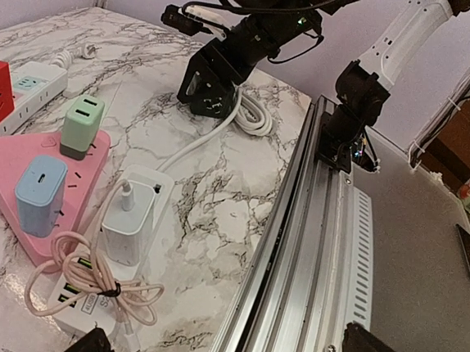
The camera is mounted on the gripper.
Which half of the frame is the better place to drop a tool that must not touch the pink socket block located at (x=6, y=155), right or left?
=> right
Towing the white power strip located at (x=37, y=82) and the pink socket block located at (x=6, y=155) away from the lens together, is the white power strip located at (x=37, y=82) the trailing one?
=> no
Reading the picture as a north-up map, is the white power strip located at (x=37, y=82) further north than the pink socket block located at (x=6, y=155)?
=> yes
